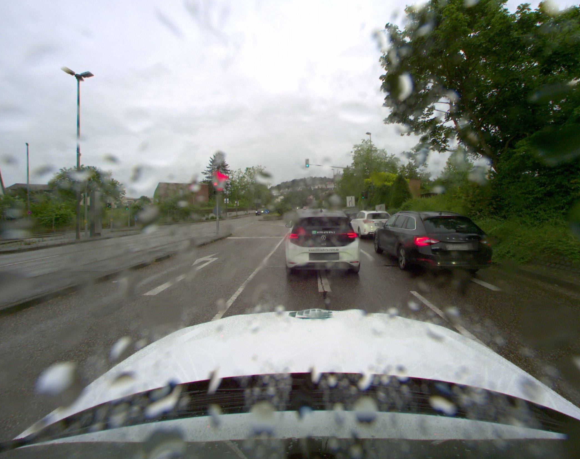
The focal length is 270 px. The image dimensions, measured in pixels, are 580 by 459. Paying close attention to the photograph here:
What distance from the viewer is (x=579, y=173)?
698cm

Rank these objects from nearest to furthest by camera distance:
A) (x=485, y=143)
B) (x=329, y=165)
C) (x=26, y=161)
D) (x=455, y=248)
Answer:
1. (x=455, y=248)
2. (x=485, y=143)
3. (x=329, y=165)
4. (x=26, y=161)

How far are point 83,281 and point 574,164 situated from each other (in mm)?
13103

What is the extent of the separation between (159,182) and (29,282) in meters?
76.8

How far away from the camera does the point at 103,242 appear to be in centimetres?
1524

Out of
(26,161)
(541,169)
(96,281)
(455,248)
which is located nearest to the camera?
(455,248)

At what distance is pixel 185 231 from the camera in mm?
21715

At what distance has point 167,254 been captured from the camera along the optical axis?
9.19 m

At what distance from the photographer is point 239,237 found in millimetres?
15376

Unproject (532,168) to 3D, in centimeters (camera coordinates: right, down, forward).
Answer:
(790, -194, 812)

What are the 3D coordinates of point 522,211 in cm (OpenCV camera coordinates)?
(771, -57, 840)

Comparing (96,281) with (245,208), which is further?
(245,208)

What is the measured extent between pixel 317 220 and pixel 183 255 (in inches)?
231

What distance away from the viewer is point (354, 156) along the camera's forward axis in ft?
183

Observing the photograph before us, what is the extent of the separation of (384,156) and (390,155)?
3.63 feet

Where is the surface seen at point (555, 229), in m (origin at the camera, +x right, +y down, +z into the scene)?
(6.72, 0.00, 6.39)

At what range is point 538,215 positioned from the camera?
785 cm

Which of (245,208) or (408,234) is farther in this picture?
(245,208)

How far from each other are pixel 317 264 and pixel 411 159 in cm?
1243

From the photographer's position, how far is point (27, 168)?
31.8 meters

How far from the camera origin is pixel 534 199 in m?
7.96

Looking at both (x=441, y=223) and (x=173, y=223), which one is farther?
(x=173, y=223)

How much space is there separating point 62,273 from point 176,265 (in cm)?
239
